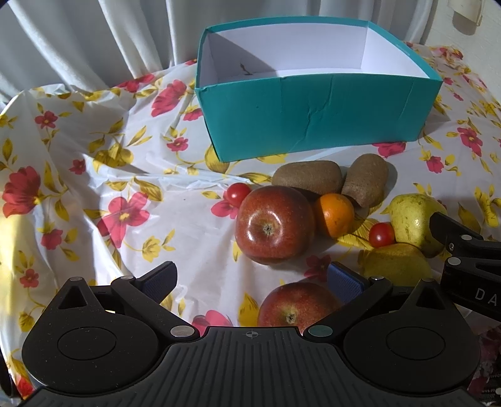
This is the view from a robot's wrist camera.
the depth move for the larger red apple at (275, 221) to reach the flowered cloth at (113, 181), relative to the camera, is farther
Along the image's vertical axis, the flowered cloth at (113, 181) is displaced from the teal box at (281, 85) in this direction: down.
Along the image's vertical axis, the small orange at (333, 209) is displaced from the teal box at (281, 85) in this direction: down.
Measured along the camera's axes, the move that sends the teal box at (281, 85) to where the larger red apple at (275, 221) is comes to 8 millimetres left, 119 millimetres down and 12 millimetres back.
If the flowered cloth at (113, 181) were picked up and set down at the small orange at (333, 209), it would have traveled across the image to the right.
